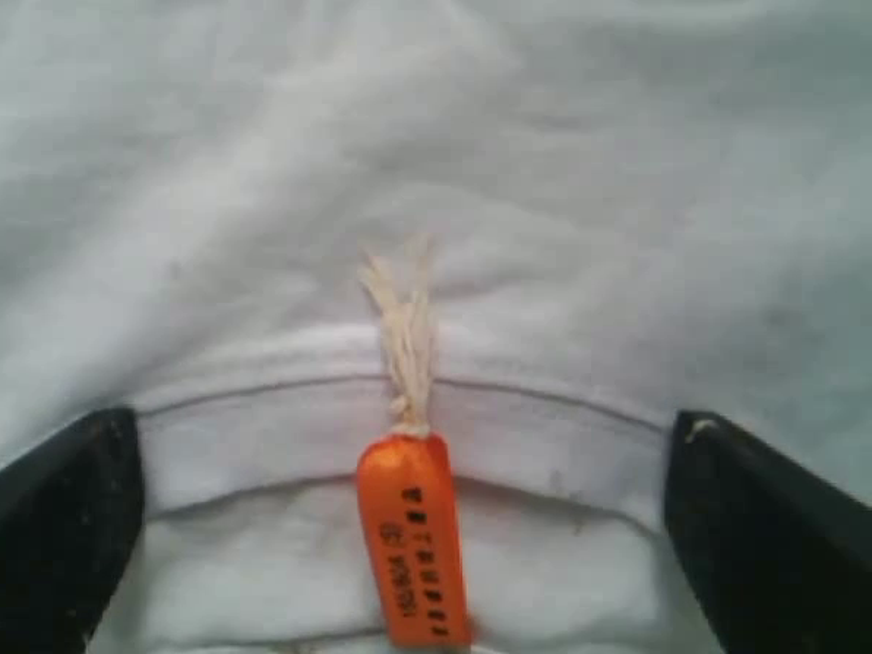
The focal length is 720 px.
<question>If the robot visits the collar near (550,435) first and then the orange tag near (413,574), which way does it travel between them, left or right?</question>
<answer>Left</answer>
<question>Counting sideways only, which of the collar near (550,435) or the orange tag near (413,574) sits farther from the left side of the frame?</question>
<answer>The collar</answer>
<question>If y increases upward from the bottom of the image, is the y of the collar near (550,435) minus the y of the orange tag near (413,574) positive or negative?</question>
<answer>Positive</answer>
